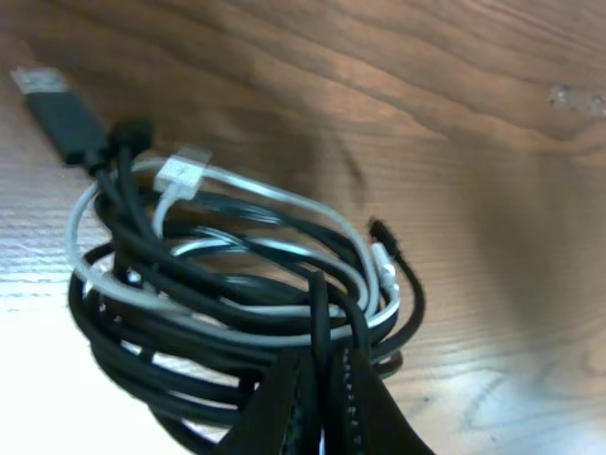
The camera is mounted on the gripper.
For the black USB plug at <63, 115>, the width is 0.6 in.
